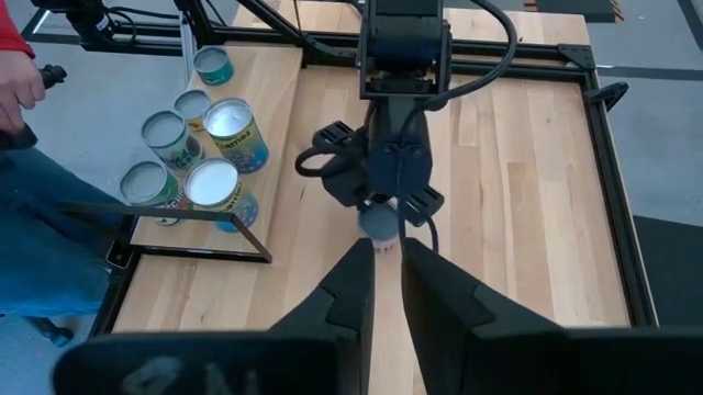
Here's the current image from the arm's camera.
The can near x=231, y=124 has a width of 6 centimetres.
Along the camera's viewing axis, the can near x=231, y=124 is 48 centimetres out.
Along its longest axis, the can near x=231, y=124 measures 11 centimetres.
